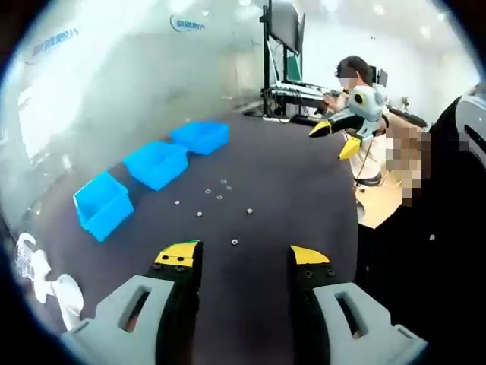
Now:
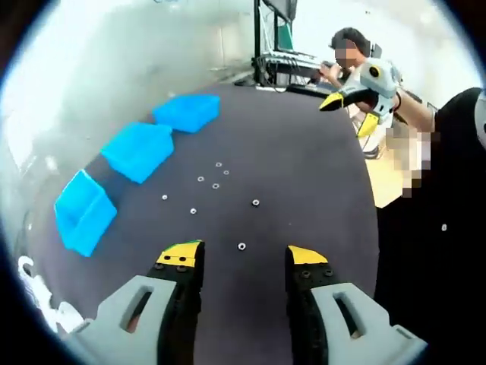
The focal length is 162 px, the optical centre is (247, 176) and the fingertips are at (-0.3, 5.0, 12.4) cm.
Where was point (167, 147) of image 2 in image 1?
[182, 163]
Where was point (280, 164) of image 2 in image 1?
[275, 184]
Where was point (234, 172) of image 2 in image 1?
[235, 187]
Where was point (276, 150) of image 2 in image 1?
[273, 172]
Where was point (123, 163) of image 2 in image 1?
[142, 172]
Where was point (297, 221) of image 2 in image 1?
[285, 229]
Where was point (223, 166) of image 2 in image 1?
[227, 183]
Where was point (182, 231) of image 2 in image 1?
[187, 229]
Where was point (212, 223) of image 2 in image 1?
[213, 226]
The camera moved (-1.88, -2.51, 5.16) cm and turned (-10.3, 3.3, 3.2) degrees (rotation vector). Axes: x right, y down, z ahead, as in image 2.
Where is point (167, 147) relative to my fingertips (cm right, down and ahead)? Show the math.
In image 1: (182, 163)
Lens distortion: too large to triangulate
Depth ≈ 28.5 cm
Right of the camera ≈ -15.7 cm
Down from the camera ≈ -5.7 cm
Offset = (right, down, depth) - fingertips = (-15.7, -5.7, 28.5) - (-0.3, 5.0, 12.4) = (-15.4, -10.7, 16.1) cm
Between the fingers? no
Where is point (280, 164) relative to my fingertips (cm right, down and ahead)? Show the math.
In image 1: (275, 184)
Lens distortion: small
Without the rotation = (275, 184) rotated by (10.3, -3.3, -3.2) degrees = (265, 153)
Disparity in x = 265 - 280 = -15 px
Pixels from centre = 265 - 247 = 18 px
Depth = (focal length · move right - pixels from centre · move ahead) / disparity = (162 · (-1.88) - 18 · 5.16) / (-15) = (-304.56 - 92.88) / (-15) = -397.44 / (-15) = 26.5 cm
Right of the camera = (x - centre x) · depth / focal length = (280 - 247) · 26.5 / 162 = 5.4 cm
Down from the camera = (y - centre y) · depth / focal length = (164 - 176) · 26.5 / 162 = -2.0 cm
Offset = (right, down, depth) - fingertips = (5.4, -2.0, 26.5) - (-0.3, 5.0, 12.4) = (5.7, -7.0, 14.1) cm
Between the fingers? no
